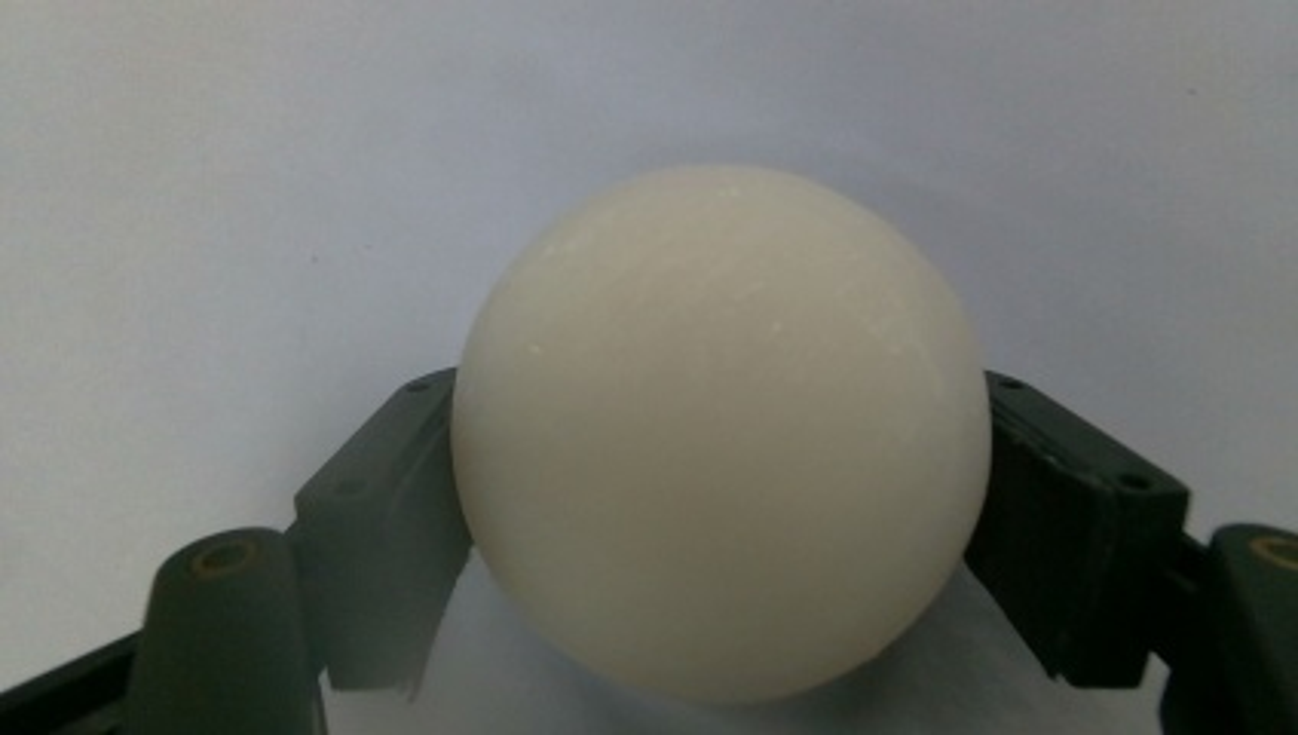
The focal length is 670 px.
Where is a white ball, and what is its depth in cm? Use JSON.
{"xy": [724, 427], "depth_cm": 6.7}
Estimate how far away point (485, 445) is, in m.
0.074
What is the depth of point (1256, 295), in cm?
10.5
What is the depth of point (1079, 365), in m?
0.107
